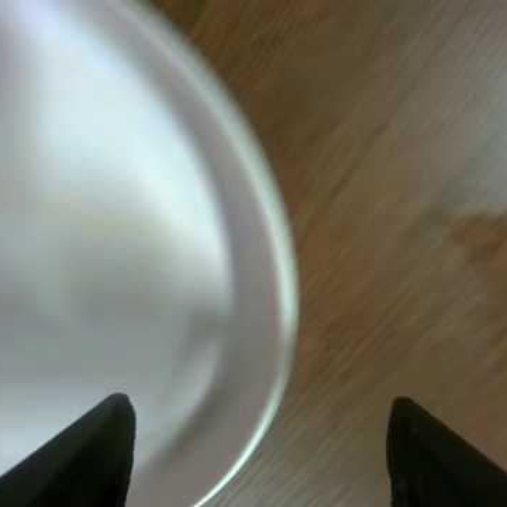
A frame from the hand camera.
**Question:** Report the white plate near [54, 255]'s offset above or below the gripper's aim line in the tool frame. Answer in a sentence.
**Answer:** I'd say 0.5 inches up.

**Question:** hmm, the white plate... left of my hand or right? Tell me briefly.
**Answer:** Hmm, left.

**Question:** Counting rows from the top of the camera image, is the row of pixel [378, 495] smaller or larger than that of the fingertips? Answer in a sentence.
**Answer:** The row number is larger for pixel [378, 495].

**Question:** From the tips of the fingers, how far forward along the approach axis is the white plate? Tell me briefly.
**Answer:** 2.0 inches more.

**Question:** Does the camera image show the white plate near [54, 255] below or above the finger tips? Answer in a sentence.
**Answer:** The white plate near [54, 255] appears above the finger tips in the camera image.

